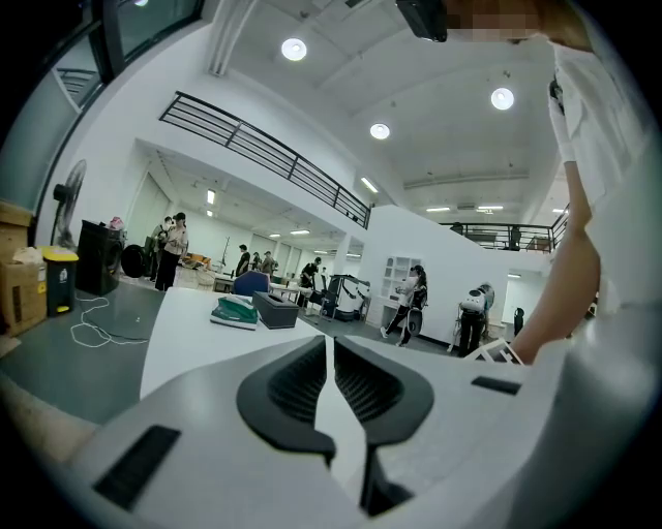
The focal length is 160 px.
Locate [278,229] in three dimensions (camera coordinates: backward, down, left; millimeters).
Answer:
(-5420, -1149, 1862)

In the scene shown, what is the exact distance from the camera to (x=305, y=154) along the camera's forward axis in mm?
3790

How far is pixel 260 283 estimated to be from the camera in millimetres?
1886

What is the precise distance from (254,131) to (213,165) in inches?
51.05

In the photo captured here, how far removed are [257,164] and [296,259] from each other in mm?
3557

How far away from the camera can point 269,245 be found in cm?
569.4

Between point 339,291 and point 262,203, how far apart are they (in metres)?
3.240

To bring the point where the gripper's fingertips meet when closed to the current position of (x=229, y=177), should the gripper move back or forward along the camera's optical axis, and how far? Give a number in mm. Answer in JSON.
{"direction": "forward", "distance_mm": 2749}

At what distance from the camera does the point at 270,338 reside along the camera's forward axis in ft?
1.598

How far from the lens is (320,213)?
433.3cm

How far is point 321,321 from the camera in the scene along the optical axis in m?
3.562

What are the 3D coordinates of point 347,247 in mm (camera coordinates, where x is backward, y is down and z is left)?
(-5061, -463, -554)

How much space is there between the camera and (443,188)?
4998 mm

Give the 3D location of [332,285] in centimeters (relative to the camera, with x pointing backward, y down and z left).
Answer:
(-414.8, 65.5, -6.4)

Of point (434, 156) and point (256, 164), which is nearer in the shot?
point (256, 164)

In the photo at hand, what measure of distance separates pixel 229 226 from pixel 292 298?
3.503m

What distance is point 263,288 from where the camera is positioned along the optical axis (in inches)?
73.68

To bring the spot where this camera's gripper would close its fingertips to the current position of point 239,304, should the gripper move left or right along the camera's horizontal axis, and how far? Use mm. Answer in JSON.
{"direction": "left", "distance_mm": 348}

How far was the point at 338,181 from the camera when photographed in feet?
15.325

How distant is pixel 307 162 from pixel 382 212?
120.82 inches

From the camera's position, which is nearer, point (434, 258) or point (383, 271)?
point (434, 258)

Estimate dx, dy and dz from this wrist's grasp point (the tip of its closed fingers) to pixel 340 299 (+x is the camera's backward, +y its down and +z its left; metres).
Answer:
(-3.942, 0.951, -0.275)

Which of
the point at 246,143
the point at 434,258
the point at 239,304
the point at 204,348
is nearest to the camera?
the point at 204,348

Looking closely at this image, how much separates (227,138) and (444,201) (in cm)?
737.0

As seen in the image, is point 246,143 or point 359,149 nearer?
point 246,143

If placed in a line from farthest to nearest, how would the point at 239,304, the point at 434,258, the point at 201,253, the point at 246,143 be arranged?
the point at 201,253 > the point at 434,258 > the point at 246,143 > the point at 239,304

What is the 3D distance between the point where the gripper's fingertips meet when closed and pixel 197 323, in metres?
0.530
